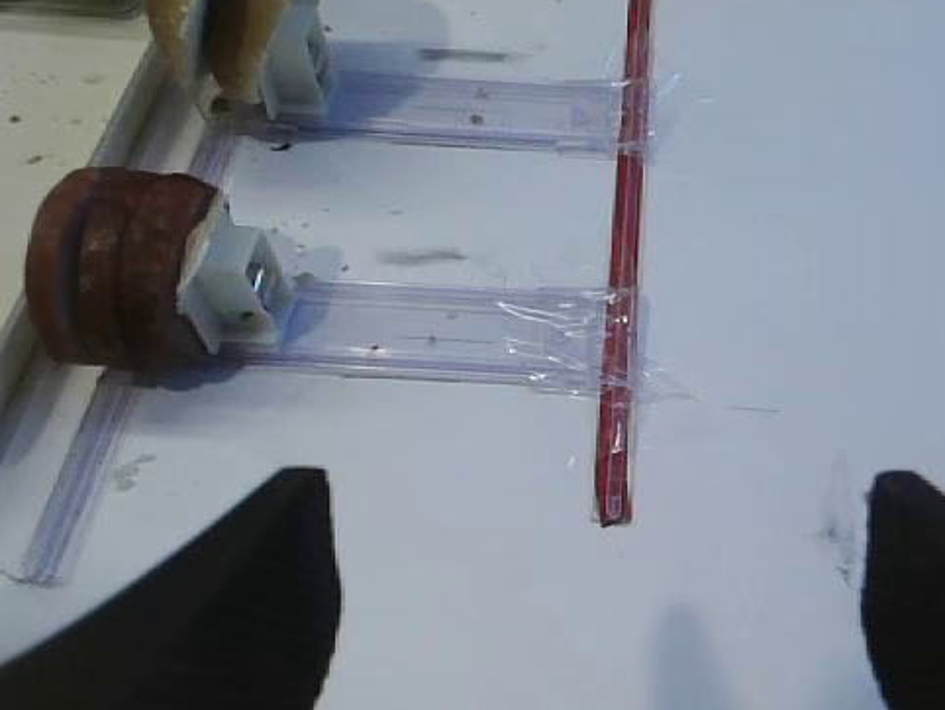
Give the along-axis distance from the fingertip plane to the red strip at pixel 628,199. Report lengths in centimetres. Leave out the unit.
25.8
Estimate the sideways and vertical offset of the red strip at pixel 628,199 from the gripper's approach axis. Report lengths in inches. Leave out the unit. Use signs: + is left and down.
-0.5, 1.3
